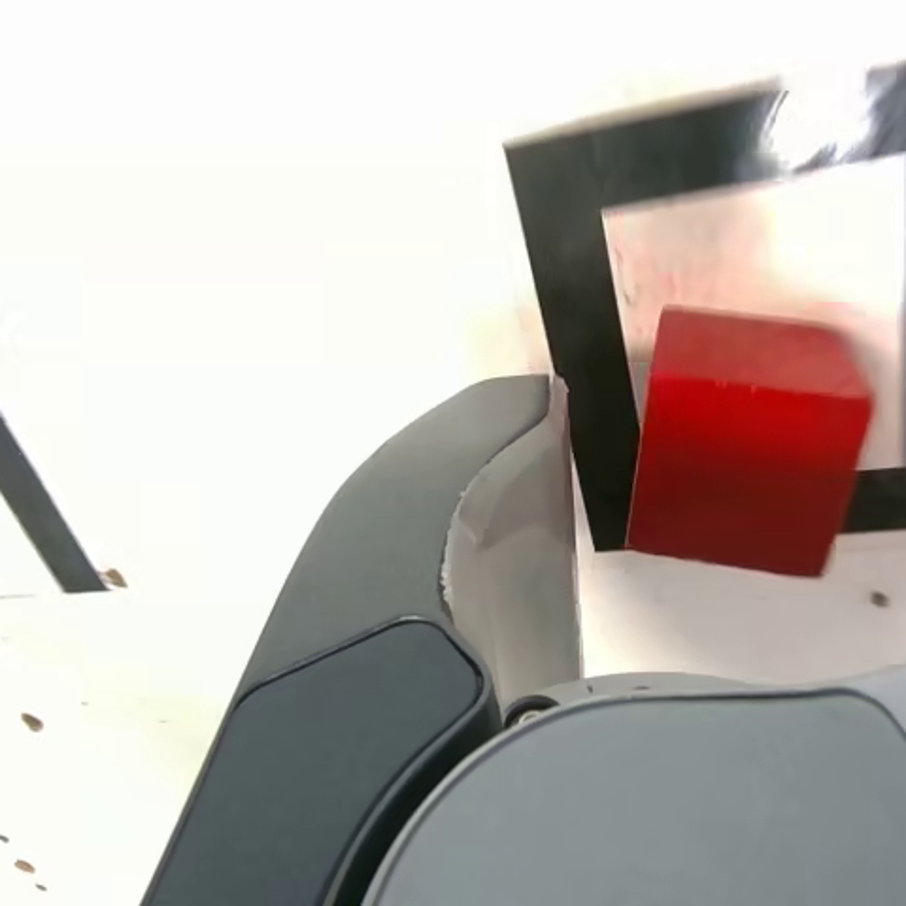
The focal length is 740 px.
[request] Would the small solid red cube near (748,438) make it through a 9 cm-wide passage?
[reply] yes
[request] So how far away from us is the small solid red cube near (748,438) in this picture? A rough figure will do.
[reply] That's 0.14 m.
